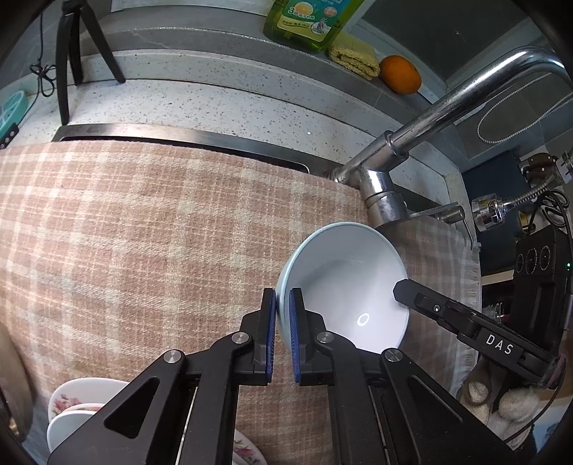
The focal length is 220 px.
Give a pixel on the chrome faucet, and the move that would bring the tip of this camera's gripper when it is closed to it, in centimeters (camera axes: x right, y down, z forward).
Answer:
[387,193], offset (10.5, -8.0, 7.1)

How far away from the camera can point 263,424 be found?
0.462ft

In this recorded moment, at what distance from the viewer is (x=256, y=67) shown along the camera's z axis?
222mm

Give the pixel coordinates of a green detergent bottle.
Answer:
(307, 18)

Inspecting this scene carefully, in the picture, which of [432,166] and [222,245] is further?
[432,166]

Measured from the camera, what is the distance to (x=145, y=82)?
206 millimetres

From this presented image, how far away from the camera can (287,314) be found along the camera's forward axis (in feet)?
0.379

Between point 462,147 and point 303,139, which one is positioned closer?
point 303,139

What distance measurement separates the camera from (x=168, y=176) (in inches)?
6.47

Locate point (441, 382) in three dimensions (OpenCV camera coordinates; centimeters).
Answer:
(26.5, 24.1, 23.5)

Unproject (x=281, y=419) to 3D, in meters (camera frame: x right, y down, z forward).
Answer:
(-0.001, 0.162, 0.147)

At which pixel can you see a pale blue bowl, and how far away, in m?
(343, 286), 0.166 m

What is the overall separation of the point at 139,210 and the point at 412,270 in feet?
0.985

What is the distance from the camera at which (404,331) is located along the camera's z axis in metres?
0.140

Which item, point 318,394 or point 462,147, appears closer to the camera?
point 318,394

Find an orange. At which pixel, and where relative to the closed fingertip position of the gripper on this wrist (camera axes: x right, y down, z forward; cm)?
(400, 74), offset (17.8, -28.1, 9.6)

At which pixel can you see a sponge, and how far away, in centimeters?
(354,57), 20.6 centimeters

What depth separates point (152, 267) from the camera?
0.143m

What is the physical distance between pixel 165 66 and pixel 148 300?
0.288m

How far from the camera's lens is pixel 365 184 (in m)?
0.213

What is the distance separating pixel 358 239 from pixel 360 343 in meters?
0.083

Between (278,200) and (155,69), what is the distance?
0.850ft

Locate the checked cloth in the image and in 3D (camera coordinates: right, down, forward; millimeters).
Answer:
[143, 250], at (-106, 10, 143)
